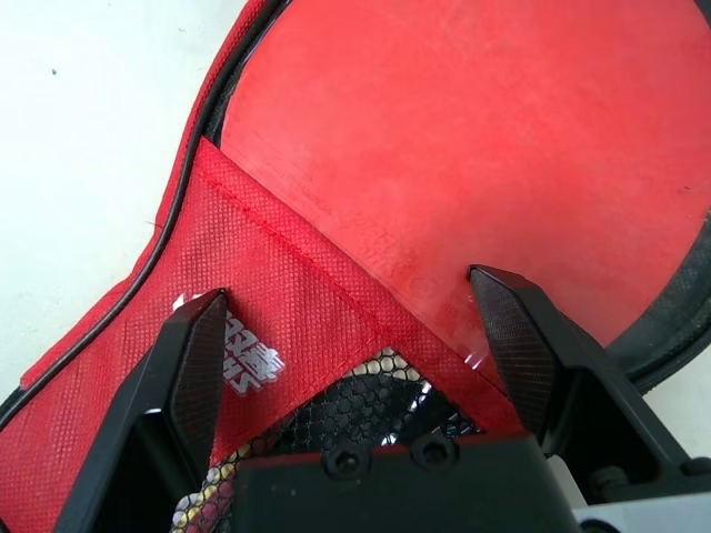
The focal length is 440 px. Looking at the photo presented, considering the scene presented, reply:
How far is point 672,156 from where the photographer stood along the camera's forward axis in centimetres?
13.9

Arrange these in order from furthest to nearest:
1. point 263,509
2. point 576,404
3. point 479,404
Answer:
point 479,404
point 576,404
point 263,509

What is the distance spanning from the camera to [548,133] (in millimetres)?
143

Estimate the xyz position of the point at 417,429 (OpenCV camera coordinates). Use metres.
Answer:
(0.021, 0.050, 0.133)

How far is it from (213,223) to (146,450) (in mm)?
77

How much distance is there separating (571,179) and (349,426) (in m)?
0.107

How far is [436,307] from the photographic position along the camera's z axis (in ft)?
0.467

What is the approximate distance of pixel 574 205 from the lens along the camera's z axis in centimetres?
14.3

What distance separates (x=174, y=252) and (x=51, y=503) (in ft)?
0.281

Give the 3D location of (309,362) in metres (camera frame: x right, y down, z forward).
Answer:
(-0.012, 0.030, 0.135)

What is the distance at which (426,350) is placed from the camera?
0.136 m

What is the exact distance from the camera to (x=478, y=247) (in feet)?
0.469

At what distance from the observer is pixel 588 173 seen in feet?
0.467

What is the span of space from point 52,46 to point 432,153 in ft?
0.439

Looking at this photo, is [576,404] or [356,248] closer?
[576,404]

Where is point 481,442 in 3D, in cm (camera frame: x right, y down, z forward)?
(2.0, 2.7, 6.6)

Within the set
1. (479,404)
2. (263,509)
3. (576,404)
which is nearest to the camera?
(263,509)

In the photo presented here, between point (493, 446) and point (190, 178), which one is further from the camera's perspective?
point (190, 178)

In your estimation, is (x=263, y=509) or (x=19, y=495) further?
(x=19, y=495)

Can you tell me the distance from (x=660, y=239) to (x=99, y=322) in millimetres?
183

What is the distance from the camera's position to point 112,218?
0.143 metres

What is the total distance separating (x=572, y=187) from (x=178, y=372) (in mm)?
130

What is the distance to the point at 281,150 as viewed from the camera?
0.148m
